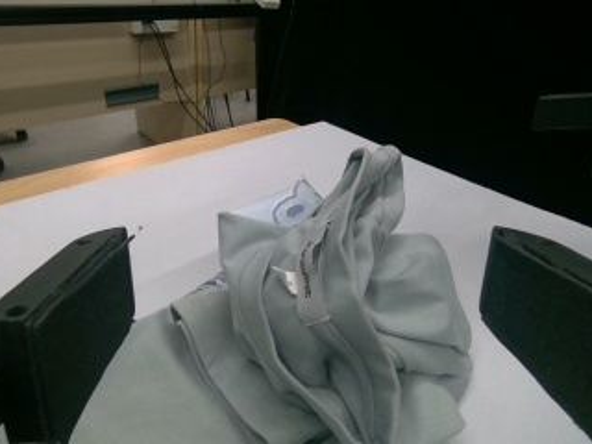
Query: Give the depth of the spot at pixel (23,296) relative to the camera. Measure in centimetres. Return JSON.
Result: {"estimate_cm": 6.0}
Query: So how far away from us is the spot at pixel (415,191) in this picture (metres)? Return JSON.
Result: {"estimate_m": 0.478}
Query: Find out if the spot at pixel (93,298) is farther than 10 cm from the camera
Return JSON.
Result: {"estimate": false}
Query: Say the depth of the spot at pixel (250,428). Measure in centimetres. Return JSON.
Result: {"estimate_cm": 20.3}
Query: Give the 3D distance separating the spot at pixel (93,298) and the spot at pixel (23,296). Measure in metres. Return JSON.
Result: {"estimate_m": 0.014}
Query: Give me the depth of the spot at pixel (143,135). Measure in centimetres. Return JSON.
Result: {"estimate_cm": 203.9}
